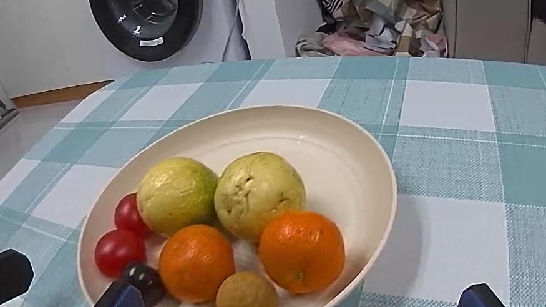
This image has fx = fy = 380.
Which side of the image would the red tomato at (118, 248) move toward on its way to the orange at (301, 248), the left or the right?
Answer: Right.
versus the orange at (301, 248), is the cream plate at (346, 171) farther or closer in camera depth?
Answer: Farther.
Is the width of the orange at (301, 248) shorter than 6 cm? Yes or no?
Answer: Yes.
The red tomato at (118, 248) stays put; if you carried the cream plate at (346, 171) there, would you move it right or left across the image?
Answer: Left.
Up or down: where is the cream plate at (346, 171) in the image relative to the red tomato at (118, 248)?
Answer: Up.
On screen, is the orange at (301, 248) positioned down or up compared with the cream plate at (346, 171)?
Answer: Down.
